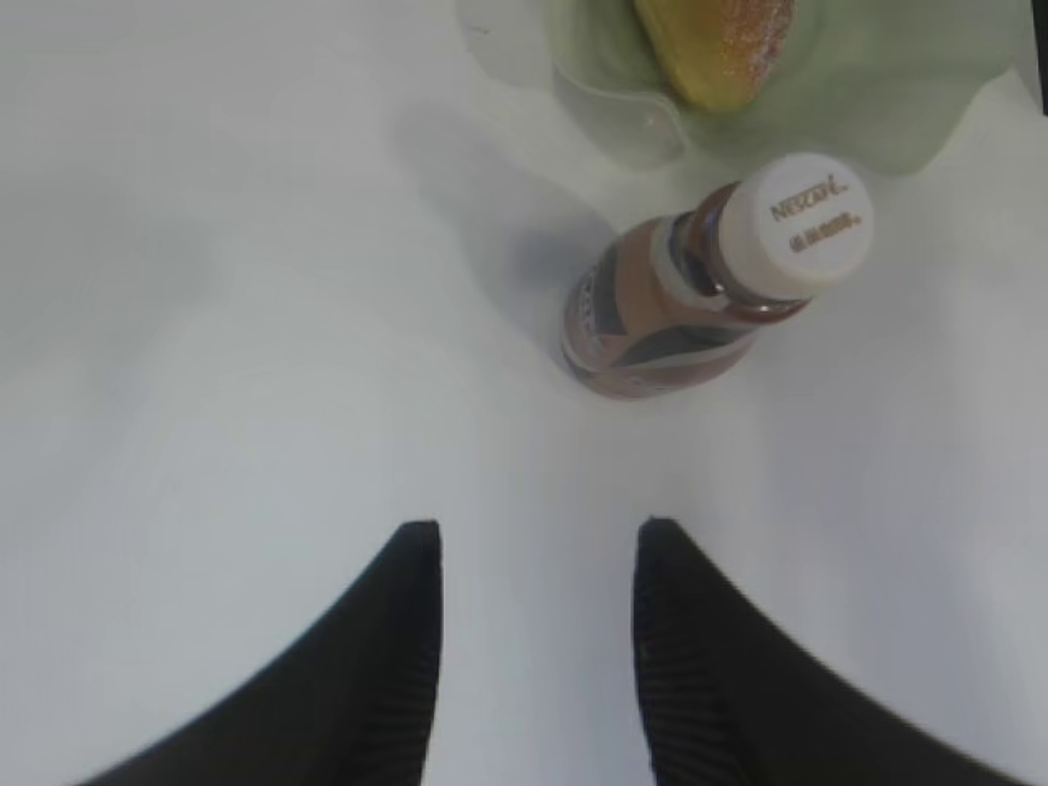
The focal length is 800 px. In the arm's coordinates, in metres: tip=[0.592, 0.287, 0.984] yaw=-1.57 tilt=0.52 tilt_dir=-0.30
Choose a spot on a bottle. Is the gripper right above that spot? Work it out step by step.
Bottle: at (675, 303)
Going straight down, the gripper lands at: (446, 508)
Error right in the picture ~ 0.056 m
Error up in the picture ~ 0.063 m
Picture right, in the arm's axes = (cos(yaw), sin(yaw)) = (cos(-1.57), sin(-1.57)) = (0.001, -1.000)
Picture up, in the arm's axes = (-sin(yaw), cos(yaw)) = (1.000, 0.001)
Move = error right * picture right + error up * picture up = 0.056 * (0.001, -1.000) + 0.063 * (1.000, 0.001) = (0.063, -0.056) m
Goal = tip + move = (0.592, 0.287) + (0.063, -0.056) = (0.655, 0.231) m
Length of the move = sqrt(0.063**2 + (-0.056)**2) = 0.084 m
Lined up (within 0.02 m)? 0.084 >= 0.02, so no
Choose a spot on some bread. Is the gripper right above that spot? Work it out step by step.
Bread: at (714, 45)
Going straight down, the gripper lands at: (446, 508)
Error right in the picture ~ 0.097 m
Error up in the picture ~ 0.179 m
Picture right, in the arm's axes = (cos(yaw), sin(yaw)) = (cos(-1.57), sin(-1.57)) = (0.001, -1.000)
Picture up, in the arm's axes = (-sin(yaw), cos(yaw)) = (1.000, 0.001)
Move = error right * picture right + error up * picture up = 0.097 * (0.001, -1.000) + 0.179 * (1.000, 0.001) = (0.179, -0.097) m
Goal = tip + move = (0.592, 0.287) + (0.179, -0.097) = (0.771, 0.190) m
Length of the move = sqrt(0.179**2 + (-0.097)**2) = 0.204 m
Lined up (within 0.02 m)? 0.204 >= 0.02, so no
